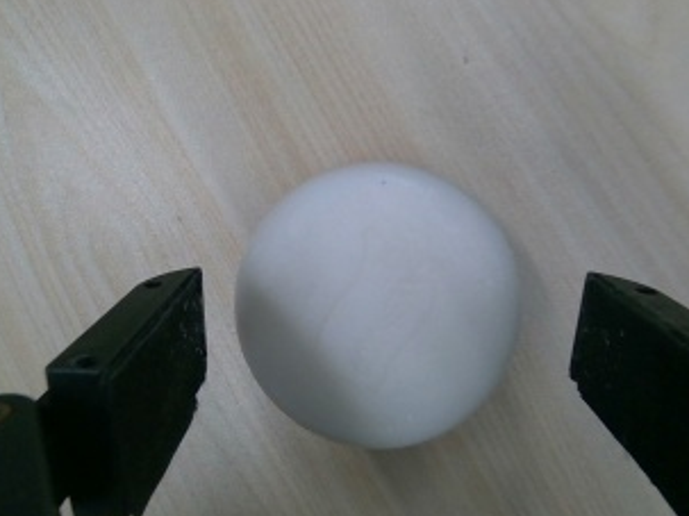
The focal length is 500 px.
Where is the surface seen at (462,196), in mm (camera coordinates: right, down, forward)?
(26, -14, 110)

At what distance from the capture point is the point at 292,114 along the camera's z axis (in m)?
0.143

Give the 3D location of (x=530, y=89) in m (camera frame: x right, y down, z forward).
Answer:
(0.053, -0.048, 0.142)

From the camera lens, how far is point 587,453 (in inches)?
5.60

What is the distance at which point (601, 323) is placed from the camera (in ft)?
0.282

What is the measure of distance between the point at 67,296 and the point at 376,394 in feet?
0.322

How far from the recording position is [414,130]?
0.142 meters

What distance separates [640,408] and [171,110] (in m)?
0.135

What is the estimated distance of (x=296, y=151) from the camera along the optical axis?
0.143 meters

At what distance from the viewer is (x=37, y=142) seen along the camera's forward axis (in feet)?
0.474

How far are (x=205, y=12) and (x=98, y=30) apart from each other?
3.2 cm

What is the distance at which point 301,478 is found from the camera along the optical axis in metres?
0.143

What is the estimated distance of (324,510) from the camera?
5.64 inches

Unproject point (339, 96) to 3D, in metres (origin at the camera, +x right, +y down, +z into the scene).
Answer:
(-0.001, -0.047, 0.143)

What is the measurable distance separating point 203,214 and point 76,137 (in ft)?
0.146

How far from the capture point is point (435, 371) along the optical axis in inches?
4.17

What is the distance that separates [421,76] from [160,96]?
7.6 cm
